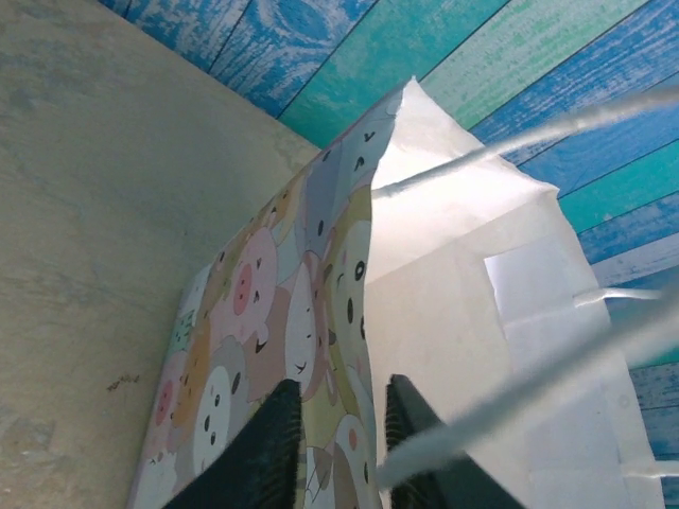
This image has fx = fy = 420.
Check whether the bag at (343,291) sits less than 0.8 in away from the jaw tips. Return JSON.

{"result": false}

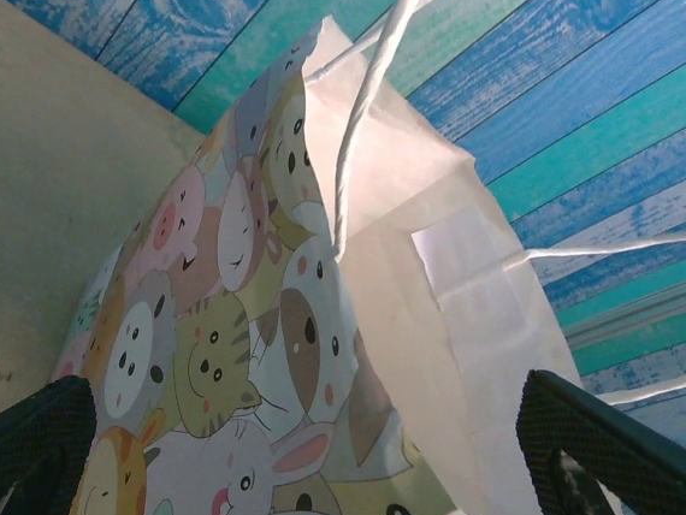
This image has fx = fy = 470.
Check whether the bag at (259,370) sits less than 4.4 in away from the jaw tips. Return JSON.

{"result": true}

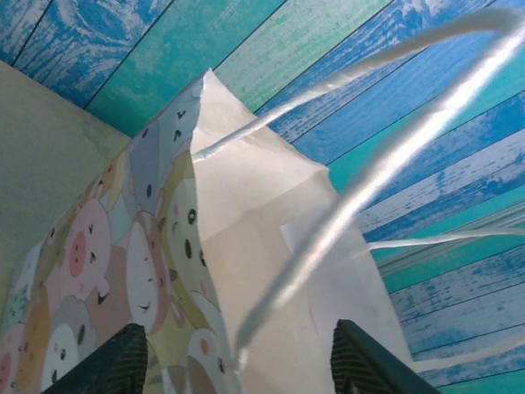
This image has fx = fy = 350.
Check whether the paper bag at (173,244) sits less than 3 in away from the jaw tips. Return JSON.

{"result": true}

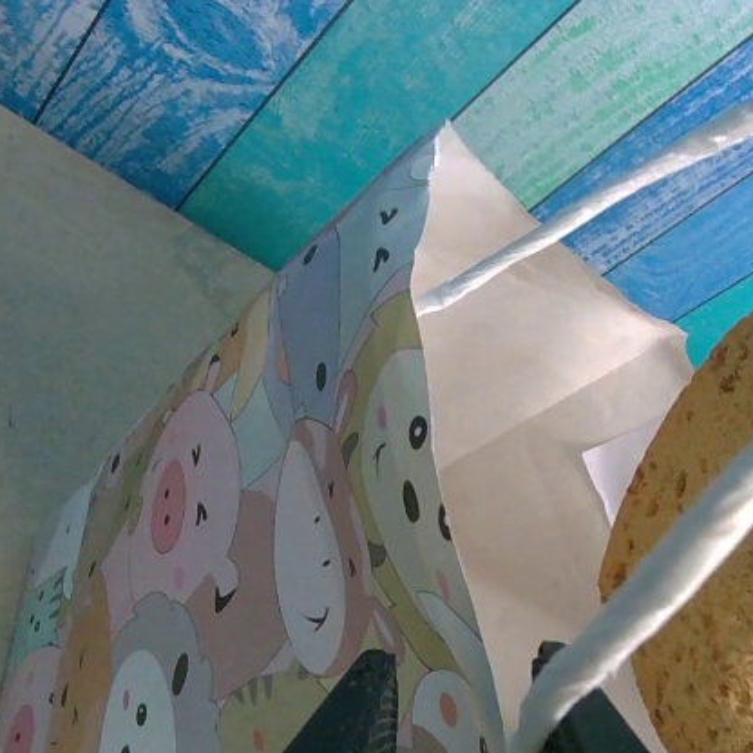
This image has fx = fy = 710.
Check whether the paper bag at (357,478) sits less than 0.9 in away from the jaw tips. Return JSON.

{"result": false}

